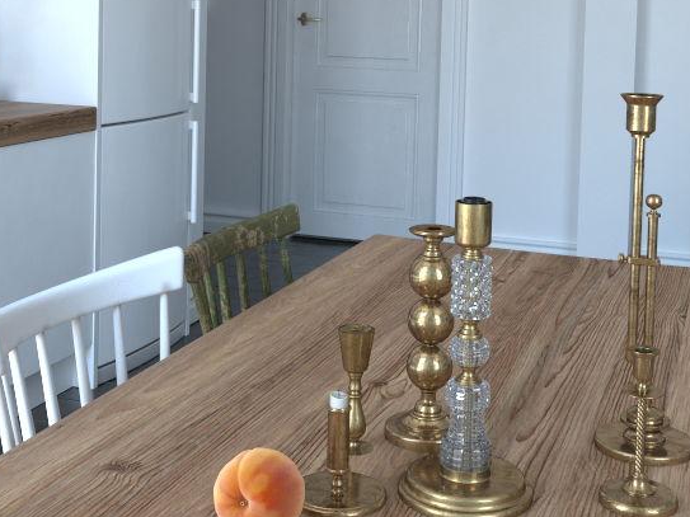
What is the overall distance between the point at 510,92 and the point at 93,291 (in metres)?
3.86

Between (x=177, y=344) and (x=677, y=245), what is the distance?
2375 mm

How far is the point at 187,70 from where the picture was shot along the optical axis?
3.90 metres

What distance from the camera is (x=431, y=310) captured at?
131 centimetres

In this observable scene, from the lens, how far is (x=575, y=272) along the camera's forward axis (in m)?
2.17

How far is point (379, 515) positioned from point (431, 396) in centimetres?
21

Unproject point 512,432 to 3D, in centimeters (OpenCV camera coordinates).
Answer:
(20, 20, 138)

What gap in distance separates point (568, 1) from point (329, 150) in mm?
1419

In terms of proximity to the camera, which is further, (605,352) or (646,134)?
(605,352)

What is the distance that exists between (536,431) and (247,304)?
793 millimetres

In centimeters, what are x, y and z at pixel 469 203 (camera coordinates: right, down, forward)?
(13, -5, 114)

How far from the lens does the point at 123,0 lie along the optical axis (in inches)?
135

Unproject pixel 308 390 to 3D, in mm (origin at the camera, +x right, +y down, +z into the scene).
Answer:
(-47, 167, 1500)

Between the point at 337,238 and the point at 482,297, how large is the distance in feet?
15.8

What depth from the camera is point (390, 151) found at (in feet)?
18.2

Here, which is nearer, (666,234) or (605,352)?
(605,352)

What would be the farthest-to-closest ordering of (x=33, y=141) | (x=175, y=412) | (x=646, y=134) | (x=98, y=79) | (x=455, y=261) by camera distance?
(x=98, y=79), (x=33, y=141), (x=175, y=412), (x=646, y=134), (x=455, y=261)

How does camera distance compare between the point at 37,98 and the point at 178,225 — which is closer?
the point at 37,98

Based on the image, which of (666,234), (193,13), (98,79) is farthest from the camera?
(666,234)

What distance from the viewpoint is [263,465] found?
1.09m

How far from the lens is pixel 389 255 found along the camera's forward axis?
88.6 inches

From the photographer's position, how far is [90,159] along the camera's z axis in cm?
342

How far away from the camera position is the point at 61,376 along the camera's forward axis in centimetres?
356
